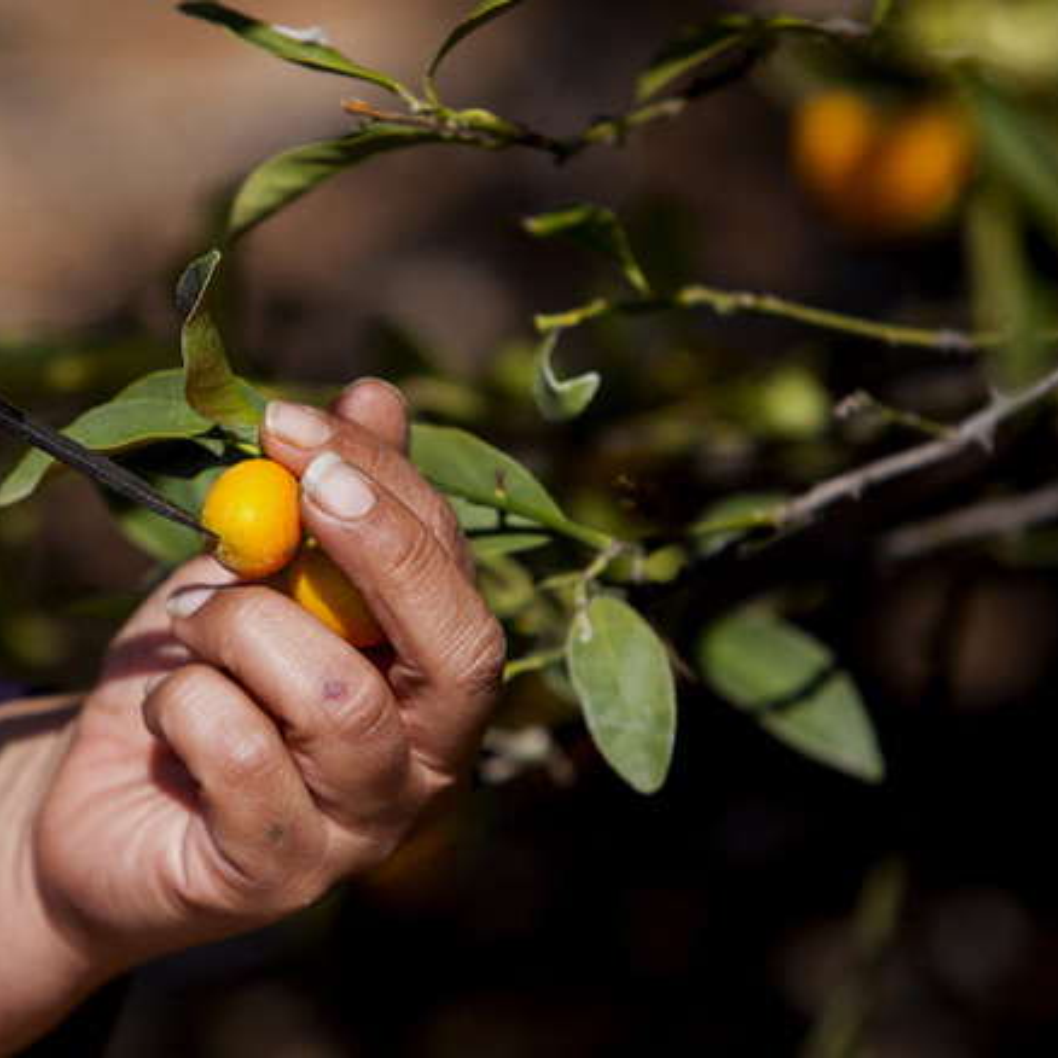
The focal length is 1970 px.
the thin twig at (965, 431) to the green leaf at (312, 170) straight line (metres) ... 0.150
